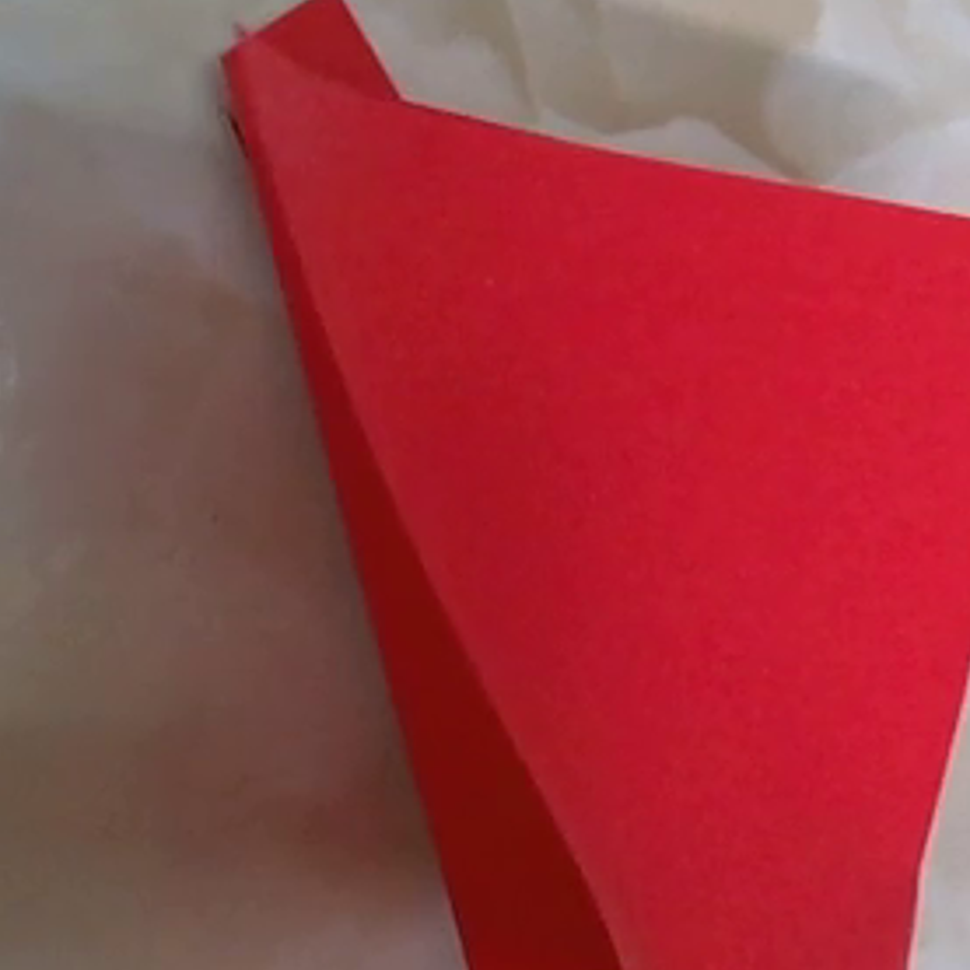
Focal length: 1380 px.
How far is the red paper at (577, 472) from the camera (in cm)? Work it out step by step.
Actual size ~ 7.9 cm
Endpoints: (466, 959), (649, 164)
Size in the image = sqrt((649 - 466)**2 + (959 - 164)**2) = 816 px
Distance = focal length * actual size / size in the image = 1380 * 7.9 / 816 = 13.4 cm
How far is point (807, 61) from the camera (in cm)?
14.3
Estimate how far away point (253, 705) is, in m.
0.120
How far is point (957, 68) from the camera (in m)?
0.156
